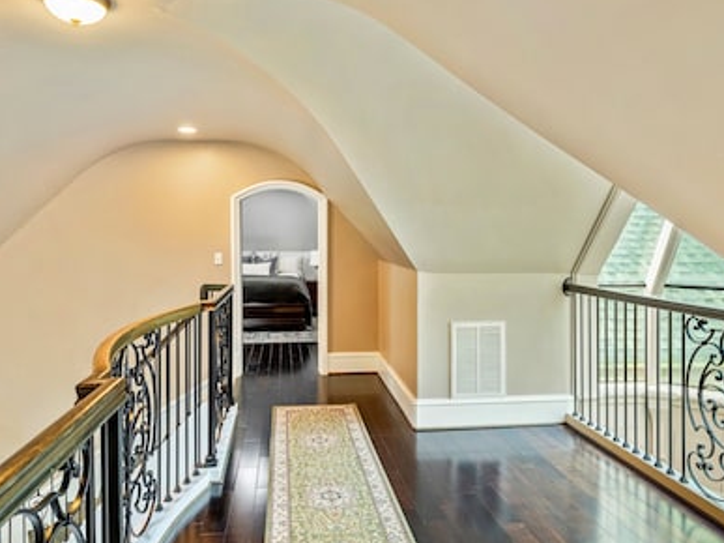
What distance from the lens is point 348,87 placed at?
109 inches

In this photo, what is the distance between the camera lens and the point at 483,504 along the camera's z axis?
301cm

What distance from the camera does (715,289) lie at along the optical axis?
14.0 feet

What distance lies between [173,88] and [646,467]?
3.74 metres

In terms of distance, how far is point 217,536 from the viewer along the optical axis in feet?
8.61

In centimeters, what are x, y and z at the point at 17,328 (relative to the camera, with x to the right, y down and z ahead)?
(-336, 55, 516)

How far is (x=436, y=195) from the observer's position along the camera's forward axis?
3.48 m

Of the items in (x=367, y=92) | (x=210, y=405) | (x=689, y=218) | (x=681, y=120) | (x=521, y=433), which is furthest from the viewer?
(x=521, y=433)

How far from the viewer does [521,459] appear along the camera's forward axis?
3.62 metres

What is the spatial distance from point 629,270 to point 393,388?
2215mm

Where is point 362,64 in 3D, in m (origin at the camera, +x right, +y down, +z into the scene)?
(0.00, -1.01, 2.59)

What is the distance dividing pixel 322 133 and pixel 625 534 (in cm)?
262

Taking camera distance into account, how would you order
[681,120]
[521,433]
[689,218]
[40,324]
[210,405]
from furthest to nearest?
[40,324] → [521,433] → [210,405] → [689,218] → [681,120]

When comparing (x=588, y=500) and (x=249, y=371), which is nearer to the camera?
(x=588, y=500)

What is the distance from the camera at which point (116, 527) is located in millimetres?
1555

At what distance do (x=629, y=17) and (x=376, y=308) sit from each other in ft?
16.0

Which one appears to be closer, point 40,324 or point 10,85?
point 10,85

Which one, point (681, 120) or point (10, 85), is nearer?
point (681, 120)

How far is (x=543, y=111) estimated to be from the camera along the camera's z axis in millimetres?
1831

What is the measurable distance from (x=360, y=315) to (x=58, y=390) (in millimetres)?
3119

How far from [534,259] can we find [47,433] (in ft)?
11.6

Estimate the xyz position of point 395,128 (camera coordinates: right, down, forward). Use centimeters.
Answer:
(18, -80, 301)

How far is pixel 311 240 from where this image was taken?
10.9 metres
